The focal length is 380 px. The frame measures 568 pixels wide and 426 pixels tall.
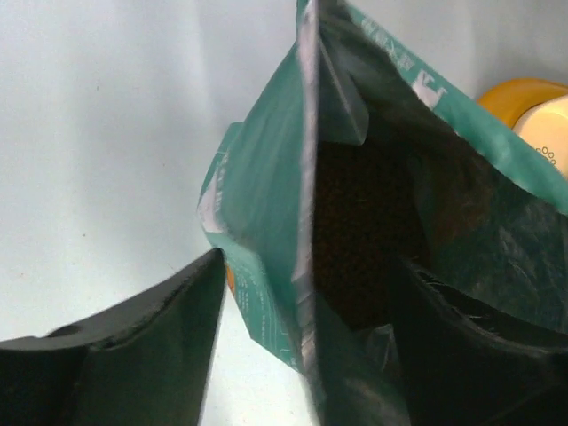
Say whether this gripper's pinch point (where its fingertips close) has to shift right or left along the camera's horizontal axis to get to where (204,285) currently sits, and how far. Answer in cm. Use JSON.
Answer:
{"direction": "left", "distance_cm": 3.2}

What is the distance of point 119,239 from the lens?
43.5cm

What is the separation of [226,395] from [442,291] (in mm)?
401

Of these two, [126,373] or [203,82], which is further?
[203,82]

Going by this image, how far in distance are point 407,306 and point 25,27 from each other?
511 millimetres

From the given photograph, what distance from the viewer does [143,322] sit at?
82 mm

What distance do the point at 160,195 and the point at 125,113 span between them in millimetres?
101

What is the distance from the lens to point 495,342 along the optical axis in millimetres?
64

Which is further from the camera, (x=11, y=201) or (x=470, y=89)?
(x=470, y=89)

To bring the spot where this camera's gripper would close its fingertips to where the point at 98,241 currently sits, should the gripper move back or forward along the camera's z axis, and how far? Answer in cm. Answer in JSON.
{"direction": "forward", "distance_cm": 28.4}

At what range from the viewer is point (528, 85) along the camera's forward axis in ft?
1.495

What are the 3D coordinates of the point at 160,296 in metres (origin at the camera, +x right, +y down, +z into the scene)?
(-0.032, 0.022, 0.100)

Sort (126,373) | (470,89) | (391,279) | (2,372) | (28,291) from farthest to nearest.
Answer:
(470,89) → (28,291) → (391,279) → (126,373) → (2,372)

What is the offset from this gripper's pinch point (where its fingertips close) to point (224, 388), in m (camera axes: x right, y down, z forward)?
(-0.075, 0.181, 0.288)

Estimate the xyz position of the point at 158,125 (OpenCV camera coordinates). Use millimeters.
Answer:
(-142, -99, 443)

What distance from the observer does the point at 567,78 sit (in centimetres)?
48.9

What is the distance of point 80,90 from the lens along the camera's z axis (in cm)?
43.7

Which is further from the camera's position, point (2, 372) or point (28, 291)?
point (28, 291)

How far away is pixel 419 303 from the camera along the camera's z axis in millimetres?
102

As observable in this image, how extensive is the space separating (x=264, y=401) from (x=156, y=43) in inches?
16.97

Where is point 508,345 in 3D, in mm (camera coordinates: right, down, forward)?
(37, 22, 60)

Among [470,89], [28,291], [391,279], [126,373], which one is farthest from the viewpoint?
[470,89]

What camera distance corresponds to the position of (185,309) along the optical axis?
104mm

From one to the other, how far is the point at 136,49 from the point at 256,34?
138 mm

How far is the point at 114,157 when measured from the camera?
438 mm

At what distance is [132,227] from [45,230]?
9.1 centimetres

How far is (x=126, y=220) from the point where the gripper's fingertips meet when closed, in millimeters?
340
